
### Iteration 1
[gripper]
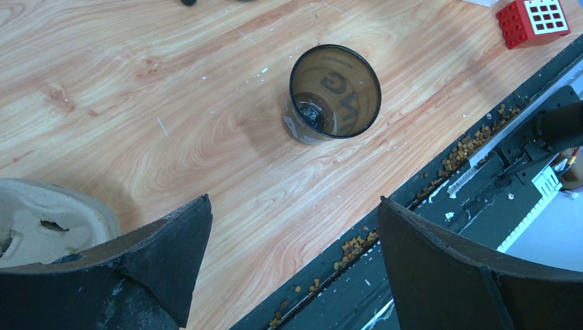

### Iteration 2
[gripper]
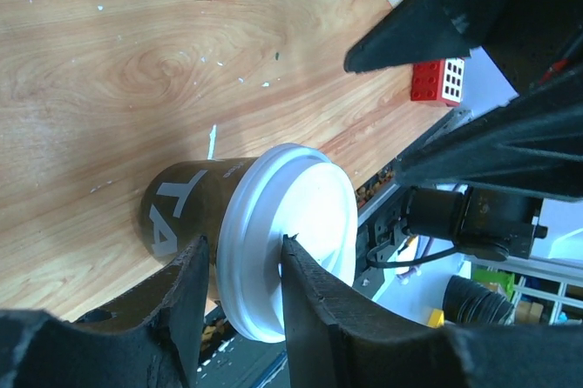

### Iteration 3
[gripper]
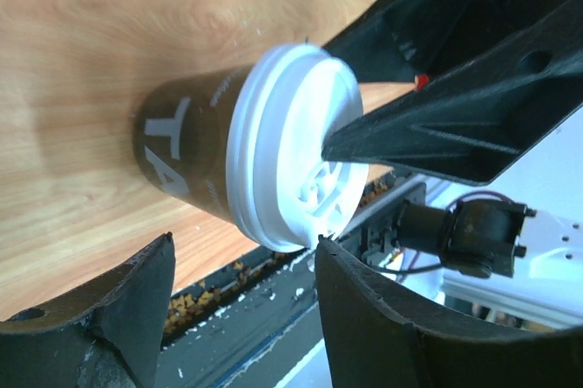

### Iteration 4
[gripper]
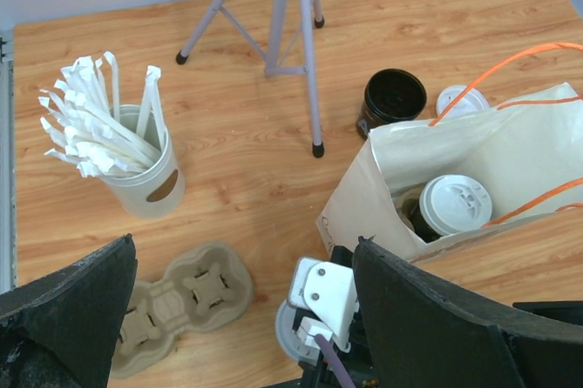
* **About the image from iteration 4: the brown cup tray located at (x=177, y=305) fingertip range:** 14 inches
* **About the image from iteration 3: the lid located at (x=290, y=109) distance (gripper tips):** 2 inches
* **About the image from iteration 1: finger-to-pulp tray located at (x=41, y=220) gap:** 9 inches
